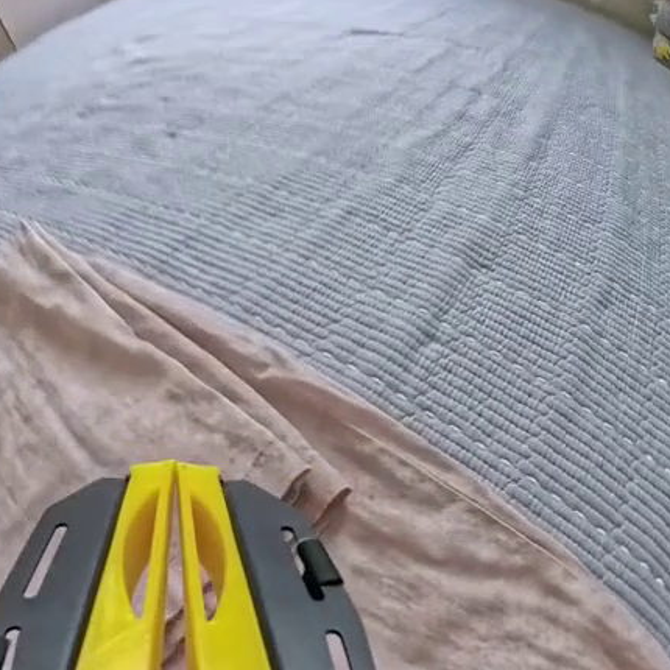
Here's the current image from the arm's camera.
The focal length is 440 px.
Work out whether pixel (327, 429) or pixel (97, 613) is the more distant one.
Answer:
Pixel (327, 429).
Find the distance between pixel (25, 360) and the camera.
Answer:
Roughly 25.4 cm.
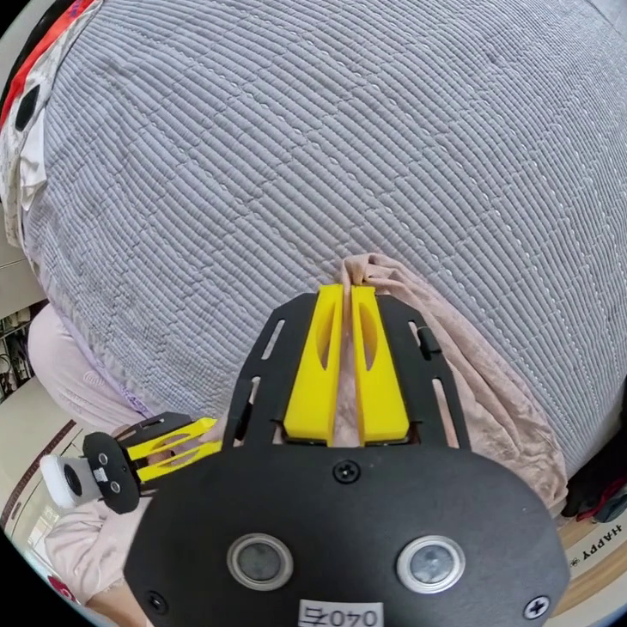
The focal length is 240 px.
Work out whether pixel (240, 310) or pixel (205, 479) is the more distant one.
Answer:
Pixel (240, 310).
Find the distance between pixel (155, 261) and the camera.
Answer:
Roughly 18.3 cm.
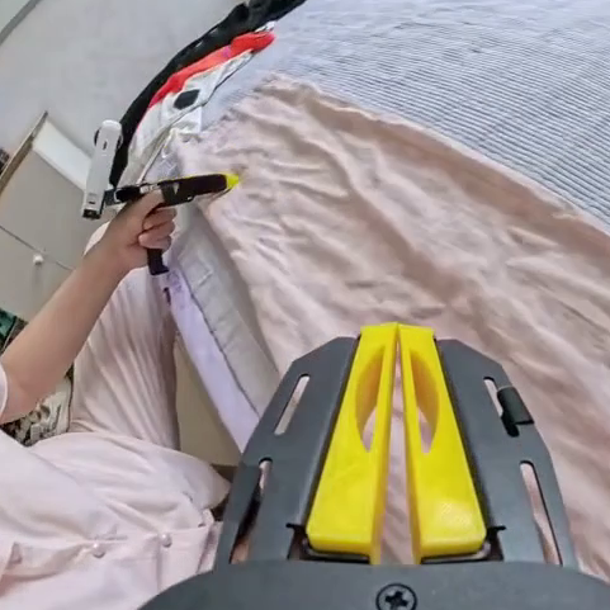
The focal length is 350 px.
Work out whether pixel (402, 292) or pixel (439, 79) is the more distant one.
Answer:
Pixel (439, 79).
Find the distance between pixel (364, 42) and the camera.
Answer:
Roughly 58.2 cm.
